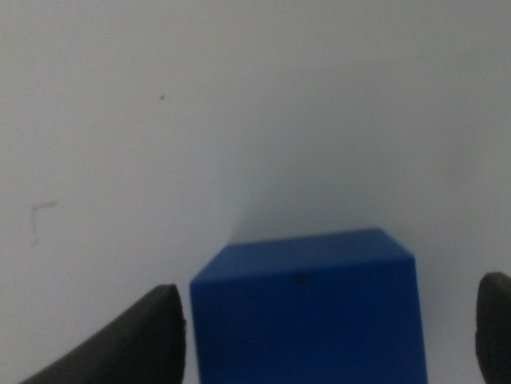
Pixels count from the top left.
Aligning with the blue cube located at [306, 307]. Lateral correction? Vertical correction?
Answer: Just 0.007 m to the left and 0.002 m up.
